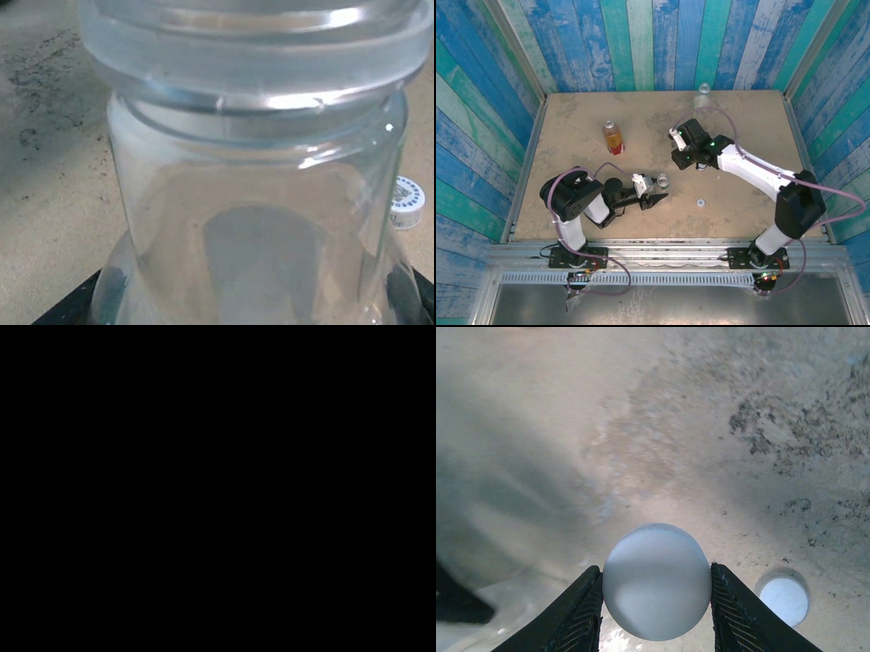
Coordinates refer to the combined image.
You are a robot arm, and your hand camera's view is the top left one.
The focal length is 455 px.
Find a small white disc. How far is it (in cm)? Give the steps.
Location: (406, 201)
Endpoints: (393, 201), (422, 207)
Size in pixels = √((422 − 393)² + (207 − 201)²) = 30 px
Actual size ≈ 1.4 cm
Distance = focal length × actual size / size in pixels = 455 × 1.4 / 30 = 21.2 cm
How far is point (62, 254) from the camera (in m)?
0.211
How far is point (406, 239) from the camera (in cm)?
22.1
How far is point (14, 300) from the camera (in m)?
0.190
